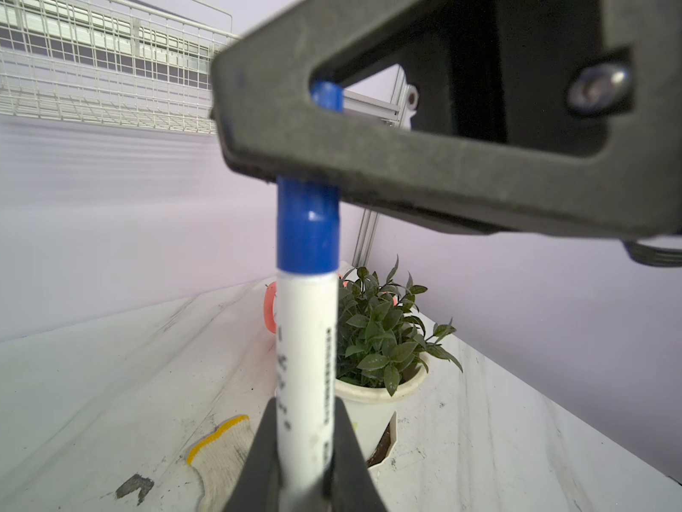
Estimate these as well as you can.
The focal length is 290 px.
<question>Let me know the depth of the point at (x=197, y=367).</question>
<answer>39.6 cm</answer>
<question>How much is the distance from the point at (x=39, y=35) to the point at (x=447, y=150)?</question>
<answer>43.0 cm</answer>
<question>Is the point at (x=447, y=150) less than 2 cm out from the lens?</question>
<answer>No</answer>
